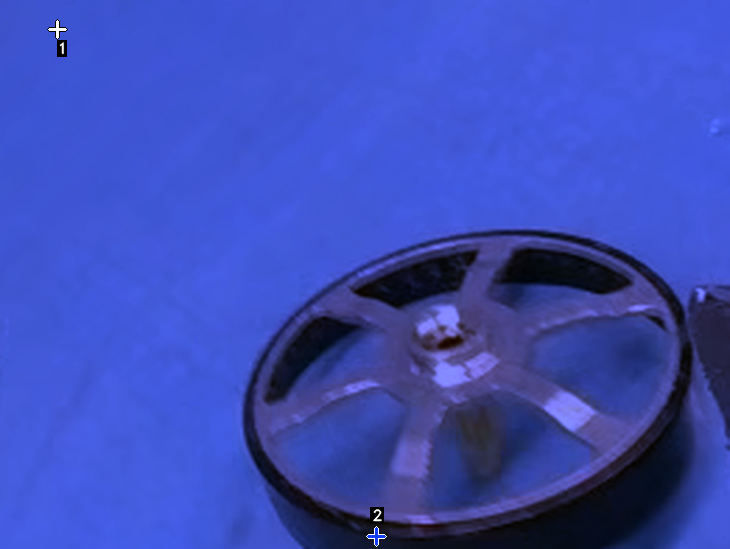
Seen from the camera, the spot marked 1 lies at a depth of 15 inches.
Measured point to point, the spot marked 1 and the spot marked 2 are 10 inches apart.
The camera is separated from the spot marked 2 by 8 inches.
